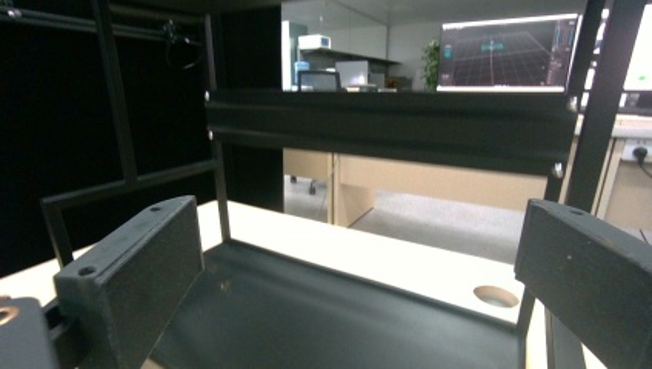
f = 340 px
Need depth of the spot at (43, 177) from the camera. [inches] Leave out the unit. 39.2
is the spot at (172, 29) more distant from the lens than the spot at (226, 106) yes
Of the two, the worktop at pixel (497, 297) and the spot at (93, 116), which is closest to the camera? worktop at pixel (497, 297)
